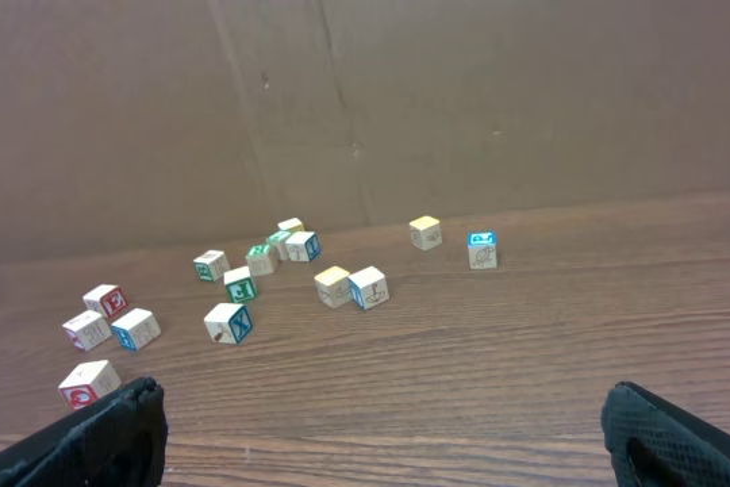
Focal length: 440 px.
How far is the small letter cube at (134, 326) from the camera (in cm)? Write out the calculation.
Actual size ≈ 3.8 cm
Edges: (127, 313), (144, 343)
Size in pixels = sqrt((144 - 127)^2 + (343 - 313)^2) = 34 px
Distance from the camera = focal length * actual size / size in pixels = 440 * 3.8 / 34 = 49.2 cm
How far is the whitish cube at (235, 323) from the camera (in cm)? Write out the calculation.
Actual size ≈ 4.7 cm
Edges: (204, 323), (253, 323)
Size in pixels = 253 - 204 = 49 px
Distance from the camera = focal length * actual size / size in pixels = 440 * 4.7 / 49 = 42.2 cm
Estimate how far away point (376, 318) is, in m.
0.439
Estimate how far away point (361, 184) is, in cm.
63.5
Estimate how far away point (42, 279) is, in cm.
70.0
